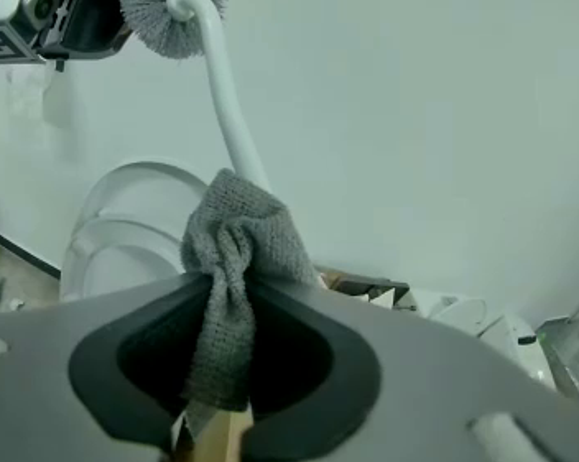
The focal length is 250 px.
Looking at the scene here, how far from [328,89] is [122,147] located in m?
0.577

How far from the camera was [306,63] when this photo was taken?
50.5 cm

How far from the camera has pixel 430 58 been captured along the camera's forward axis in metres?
0.526

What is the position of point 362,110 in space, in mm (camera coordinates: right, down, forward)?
(200, -296, 591)

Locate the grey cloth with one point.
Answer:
[232, 250]

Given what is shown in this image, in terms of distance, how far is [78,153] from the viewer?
555mm

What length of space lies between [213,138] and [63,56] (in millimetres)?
478

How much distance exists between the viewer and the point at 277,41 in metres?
0.467

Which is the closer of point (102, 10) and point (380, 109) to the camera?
point (102, 10)

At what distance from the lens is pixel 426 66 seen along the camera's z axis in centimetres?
53.8

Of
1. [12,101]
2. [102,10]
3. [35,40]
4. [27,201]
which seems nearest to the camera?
[35,40]

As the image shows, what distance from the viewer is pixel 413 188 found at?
73.7 cm

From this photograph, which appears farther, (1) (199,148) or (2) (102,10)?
(1) (199,148)

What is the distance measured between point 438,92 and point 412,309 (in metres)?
0.664

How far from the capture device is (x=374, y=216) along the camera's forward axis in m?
0.769

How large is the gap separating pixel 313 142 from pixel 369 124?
0.158 meters

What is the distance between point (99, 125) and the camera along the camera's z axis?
513mm

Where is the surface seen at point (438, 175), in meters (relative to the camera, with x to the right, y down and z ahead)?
(0.461, -0.144, 0.725)
